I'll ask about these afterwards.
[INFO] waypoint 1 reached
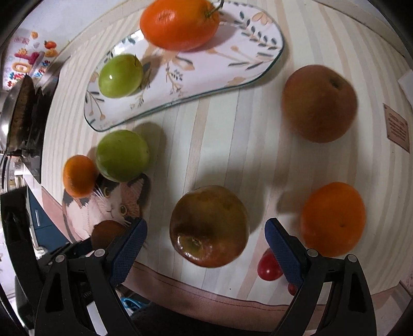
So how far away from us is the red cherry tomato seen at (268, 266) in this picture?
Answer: Approx. 121mm
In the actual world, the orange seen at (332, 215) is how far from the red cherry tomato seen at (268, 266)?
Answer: Approx. 74mm
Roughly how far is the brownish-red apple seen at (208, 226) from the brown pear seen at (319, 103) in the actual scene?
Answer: Approx. 109mm
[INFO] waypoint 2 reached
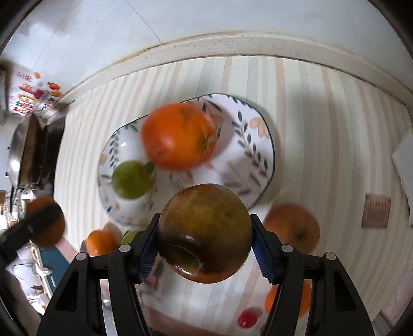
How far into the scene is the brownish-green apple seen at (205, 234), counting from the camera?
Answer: Approx. 74mm
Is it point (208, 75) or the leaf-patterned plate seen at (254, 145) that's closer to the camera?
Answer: The leaf-patterned plate seen at (254, 145)
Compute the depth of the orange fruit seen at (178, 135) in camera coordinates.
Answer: Approx. 141mm
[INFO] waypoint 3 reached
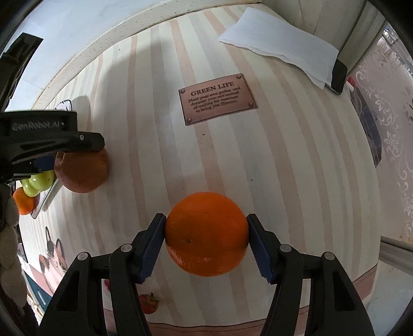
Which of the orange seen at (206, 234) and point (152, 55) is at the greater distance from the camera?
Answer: Point (152, 55)
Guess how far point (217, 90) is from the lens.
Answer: Approx. 150mm
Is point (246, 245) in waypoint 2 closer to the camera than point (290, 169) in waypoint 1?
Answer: Yes
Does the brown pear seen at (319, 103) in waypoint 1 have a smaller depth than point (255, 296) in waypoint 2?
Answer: Yes
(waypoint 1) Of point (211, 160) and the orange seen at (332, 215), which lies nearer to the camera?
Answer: The orange seen at (332, 215)
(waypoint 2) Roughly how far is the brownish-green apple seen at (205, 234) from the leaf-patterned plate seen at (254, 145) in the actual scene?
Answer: Approx. 134mm
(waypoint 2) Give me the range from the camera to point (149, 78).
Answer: Approx. 266mm
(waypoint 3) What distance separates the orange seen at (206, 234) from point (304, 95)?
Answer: Approx. 168mm
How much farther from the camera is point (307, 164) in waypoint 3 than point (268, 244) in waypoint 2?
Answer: 49mm
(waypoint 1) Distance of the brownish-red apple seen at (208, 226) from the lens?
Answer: Approx. 97mm
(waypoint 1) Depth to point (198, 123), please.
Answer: Approx. 154mm
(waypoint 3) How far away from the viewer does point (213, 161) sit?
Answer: Approx. 144mm
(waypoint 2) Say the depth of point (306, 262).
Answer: Approx. 63mm
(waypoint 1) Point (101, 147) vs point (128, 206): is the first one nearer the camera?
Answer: Yes
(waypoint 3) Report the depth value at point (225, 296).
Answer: Approx. 128mm
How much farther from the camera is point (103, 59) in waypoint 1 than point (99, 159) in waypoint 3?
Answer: 31mm
